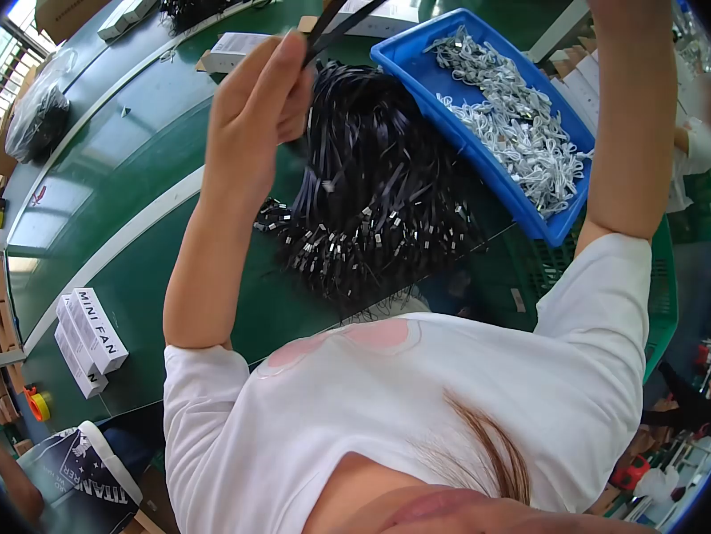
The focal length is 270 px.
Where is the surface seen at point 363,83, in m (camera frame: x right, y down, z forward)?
(0.013, -0.258, 0.325)

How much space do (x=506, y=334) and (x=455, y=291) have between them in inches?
37.76

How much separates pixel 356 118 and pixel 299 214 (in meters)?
0.174

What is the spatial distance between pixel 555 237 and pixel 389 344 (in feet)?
1.070

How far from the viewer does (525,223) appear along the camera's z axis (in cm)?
38.1

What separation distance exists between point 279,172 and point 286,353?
278 millimetres

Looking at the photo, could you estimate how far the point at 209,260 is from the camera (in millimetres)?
192

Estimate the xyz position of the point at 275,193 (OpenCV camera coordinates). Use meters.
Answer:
(-0.122, -0.112, 0.396)

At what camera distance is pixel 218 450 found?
0.563 ft

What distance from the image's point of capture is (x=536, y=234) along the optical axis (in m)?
0.365

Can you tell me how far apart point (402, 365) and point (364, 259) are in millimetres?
178

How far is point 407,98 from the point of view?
1.229 feet

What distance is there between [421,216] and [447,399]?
0.263 m

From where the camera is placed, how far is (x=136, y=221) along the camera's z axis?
0.399 metres

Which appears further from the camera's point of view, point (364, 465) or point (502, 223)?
point (502, 223)

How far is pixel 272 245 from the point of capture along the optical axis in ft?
1.311

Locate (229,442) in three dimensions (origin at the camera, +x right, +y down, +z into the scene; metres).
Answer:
(-0.107, 0.152, 0.182)

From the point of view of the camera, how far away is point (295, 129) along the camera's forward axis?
0.176 m

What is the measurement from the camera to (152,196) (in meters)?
0.402
